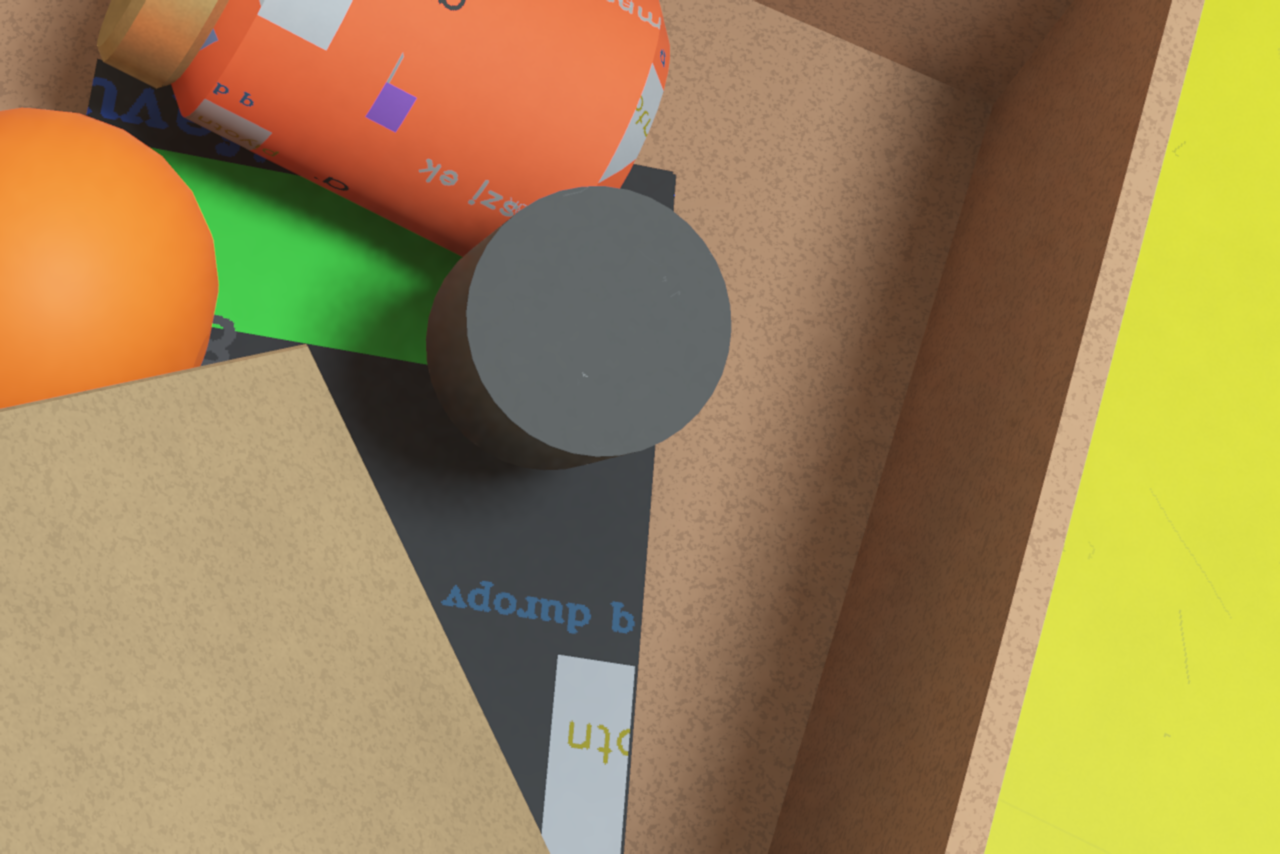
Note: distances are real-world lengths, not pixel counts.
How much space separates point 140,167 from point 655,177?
13.4cm

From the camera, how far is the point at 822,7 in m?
0.564

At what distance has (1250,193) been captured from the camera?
589mm

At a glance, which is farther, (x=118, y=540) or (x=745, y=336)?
(x=745, y=336)

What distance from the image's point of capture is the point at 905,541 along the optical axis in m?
0.484

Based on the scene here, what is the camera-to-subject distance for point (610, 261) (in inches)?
16.69

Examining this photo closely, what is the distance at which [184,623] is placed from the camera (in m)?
0.372

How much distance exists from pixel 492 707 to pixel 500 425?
7.3 cm

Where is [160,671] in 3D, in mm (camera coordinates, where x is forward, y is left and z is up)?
(365, 72, -36)

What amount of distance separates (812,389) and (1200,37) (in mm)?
150

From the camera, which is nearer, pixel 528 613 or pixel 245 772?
pixel 245 772

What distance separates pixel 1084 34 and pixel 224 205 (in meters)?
0.182

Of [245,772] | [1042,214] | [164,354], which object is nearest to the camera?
[245,772]

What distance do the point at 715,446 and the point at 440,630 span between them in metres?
0.125

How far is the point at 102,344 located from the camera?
0.420 metres

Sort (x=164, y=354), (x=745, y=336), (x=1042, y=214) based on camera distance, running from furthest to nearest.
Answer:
(x=745, y=336), (x=1042, y=214), (x=164, y=354)

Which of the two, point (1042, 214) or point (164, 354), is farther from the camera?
point (1042, 214)

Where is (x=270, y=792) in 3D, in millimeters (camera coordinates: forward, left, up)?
(370, 56, -55)

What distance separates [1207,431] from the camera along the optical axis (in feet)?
1.838

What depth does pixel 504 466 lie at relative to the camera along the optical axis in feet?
1.626

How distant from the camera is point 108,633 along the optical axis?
0.361 metres

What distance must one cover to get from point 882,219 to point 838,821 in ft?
0.534

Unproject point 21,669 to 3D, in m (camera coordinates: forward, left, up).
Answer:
(0.347, 0.088, -0.034)
